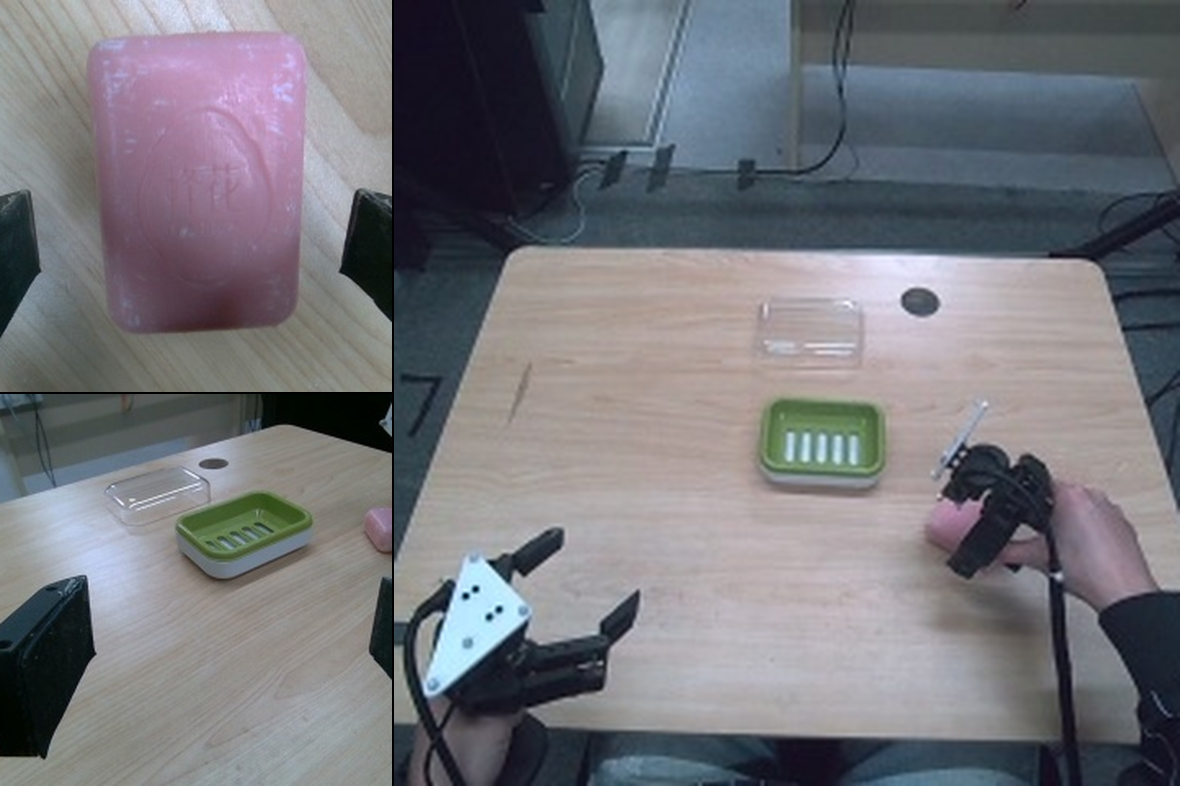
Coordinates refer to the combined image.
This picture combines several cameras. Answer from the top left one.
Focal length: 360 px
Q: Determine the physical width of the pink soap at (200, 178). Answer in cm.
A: Roughly 4.8cm.
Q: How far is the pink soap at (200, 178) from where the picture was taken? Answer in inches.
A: 3.2in.
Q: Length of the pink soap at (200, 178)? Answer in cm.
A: Approximately 7.0cm.
